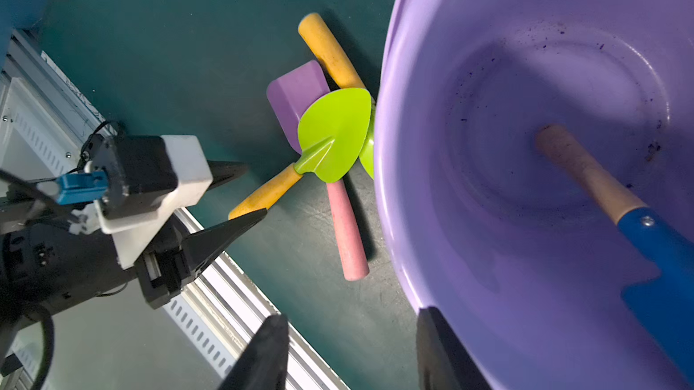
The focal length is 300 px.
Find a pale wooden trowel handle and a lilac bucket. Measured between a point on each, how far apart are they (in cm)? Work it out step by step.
Pale wooden trowel handle: pixel (556, 141), depth ≈ 21.7 cm
Lilac bucket: pixel (588, 21), depth ≈ 21.8 cm
Gap in the image plane ≈ 8.6 cm
Depth gap = 21.8 - 21.7 = 0.1 cm
Straight-line distance = √(gap in the image plane² + depth gap²) = √(8.6² + 0.1²) = 8.6 cm
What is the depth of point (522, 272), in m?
0.186
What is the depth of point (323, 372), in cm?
34.9
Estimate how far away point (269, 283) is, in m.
0.358
